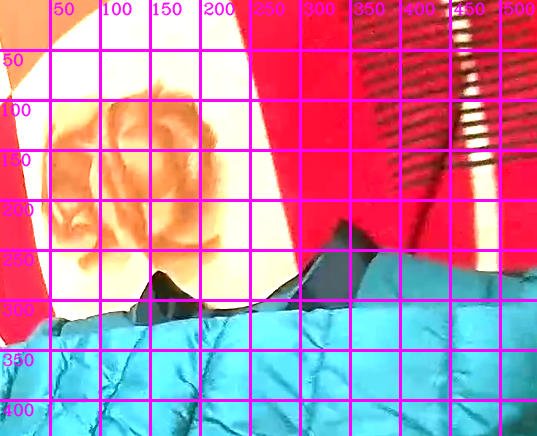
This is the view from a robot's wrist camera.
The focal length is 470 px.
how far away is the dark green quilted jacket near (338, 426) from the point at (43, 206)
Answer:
14.2 inches or so.
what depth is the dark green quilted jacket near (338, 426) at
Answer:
Around 6.0 inches.
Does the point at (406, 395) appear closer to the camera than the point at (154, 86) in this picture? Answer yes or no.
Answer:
yes
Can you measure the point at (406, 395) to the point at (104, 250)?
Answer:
Somewhere around 11.5 inches.
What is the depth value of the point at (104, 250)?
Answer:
It's about 14.8 inches away.
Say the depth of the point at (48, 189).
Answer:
The camera is 15.9 inches from the point at (48, 189).
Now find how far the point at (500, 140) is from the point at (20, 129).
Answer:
About 16.3 inches, straight-line.
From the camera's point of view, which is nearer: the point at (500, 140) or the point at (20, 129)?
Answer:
the point at (500, 140)
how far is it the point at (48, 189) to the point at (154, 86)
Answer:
About 5.9 inches.
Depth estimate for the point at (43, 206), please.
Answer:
Roughly 16.2 inches.
